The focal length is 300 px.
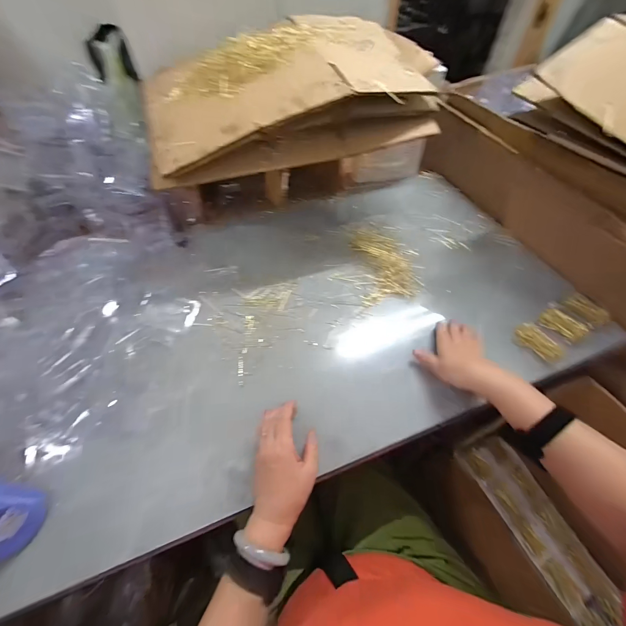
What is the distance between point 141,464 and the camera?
41.8cm

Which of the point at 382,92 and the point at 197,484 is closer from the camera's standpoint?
the point at 197,484

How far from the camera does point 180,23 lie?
68.6 centimetres

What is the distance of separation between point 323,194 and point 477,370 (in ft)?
2.019

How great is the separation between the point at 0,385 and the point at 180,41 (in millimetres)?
809

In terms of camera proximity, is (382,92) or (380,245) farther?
(380,245)

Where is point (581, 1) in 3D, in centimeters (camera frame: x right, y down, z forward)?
(98.8, -114.5, 109.1)

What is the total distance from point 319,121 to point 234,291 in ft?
1.101

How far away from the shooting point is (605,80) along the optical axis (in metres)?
0.477

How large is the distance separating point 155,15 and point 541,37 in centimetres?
142.5

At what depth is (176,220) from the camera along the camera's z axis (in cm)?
68.4

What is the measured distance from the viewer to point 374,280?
1.991 ft

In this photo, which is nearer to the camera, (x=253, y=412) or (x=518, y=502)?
(x=253, y=412)

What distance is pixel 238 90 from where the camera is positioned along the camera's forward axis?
535 mm

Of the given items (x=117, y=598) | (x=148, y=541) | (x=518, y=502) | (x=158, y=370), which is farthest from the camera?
(x=518, y=502)

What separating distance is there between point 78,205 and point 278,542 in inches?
27.99

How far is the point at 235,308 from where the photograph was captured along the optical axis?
1.840 ft

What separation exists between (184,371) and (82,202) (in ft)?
1.431

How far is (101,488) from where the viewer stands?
1.318ft

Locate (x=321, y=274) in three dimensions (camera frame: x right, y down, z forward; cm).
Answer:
(1.9, -8.1, 62.1)

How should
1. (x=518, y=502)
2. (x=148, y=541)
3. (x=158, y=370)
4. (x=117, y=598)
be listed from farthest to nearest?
(x=518, y=502) > (x=117, y=598) > (x=158, y=370) > (x=148, y=541)

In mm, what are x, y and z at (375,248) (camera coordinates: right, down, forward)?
(137, -141, 650)

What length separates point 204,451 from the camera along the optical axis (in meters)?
0.424
